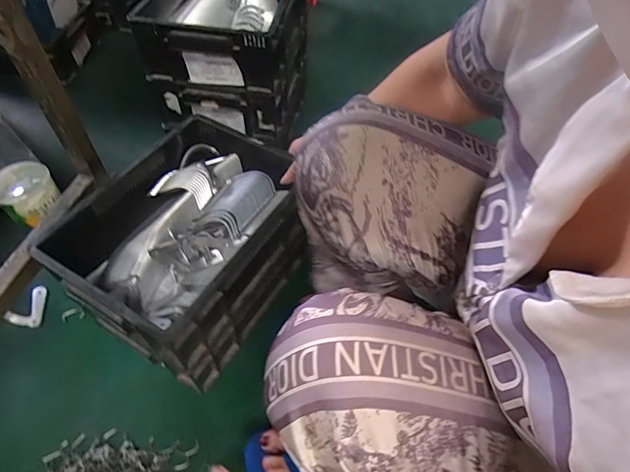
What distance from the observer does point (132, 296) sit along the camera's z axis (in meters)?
0.570

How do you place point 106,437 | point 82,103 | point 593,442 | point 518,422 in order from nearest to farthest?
1. point 593,442
2. point 518,422
3. point 106,437
4. point 82,103

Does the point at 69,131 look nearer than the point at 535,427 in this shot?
No

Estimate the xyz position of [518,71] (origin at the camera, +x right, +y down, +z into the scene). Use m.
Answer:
(0.132, -0.107, 0.268)

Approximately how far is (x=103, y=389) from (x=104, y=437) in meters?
0.066

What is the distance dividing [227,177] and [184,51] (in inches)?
8.76

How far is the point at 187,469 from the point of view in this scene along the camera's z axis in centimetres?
58.0

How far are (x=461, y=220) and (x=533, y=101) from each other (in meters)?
0.125

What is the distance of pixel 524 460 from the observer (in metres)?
0.281

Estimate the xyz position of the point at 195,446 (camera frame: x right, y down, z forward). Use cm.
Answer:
(-17.3, 30.5, 59.8)

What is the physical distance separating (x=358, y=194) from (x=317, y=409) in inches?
6.29

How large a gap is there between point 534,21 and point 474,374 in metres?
0.221

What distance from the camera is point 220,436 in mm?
610

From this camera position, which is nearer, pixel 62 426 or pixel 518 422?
pixel 518 422

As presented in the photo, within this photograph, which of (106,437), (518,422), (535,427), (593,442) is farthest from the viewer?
(106,437)

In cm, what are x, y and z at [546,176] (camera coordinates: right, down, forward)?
(13.1, -3.4, 23.3)

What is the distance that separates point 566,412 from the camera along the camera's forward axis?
0.196 meters

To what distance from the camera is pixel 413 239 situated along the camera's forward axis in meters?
0.355

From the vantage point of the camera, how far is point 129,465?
1.839 feet

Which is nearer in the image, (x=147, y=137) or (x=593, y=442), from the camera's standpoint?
(x=593, y=442)

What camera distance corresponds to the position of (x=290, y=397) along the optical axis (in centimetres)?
25.9

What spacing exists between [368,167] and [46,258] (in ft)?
1.391

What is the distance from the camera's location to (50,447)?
23.09 inches
